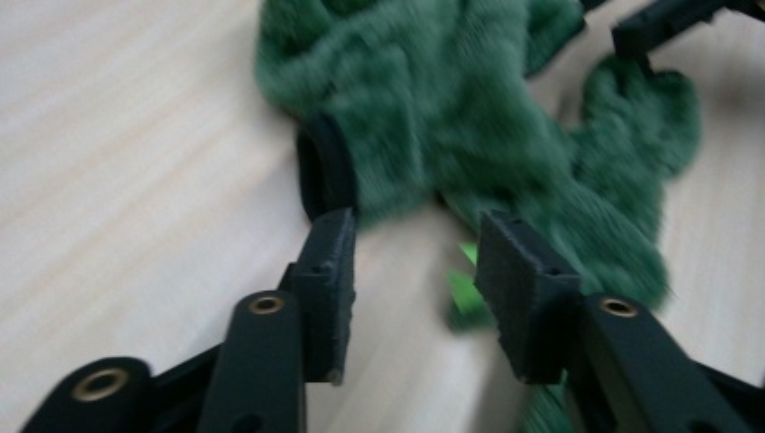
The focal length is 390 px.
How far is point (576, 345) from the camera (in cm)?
7.3
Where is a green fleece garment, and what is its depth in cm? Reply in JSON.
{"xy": [412, 67], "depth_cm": 15.8}
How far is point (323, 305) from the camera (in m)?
0.073
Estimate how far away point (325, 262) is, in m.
0.076
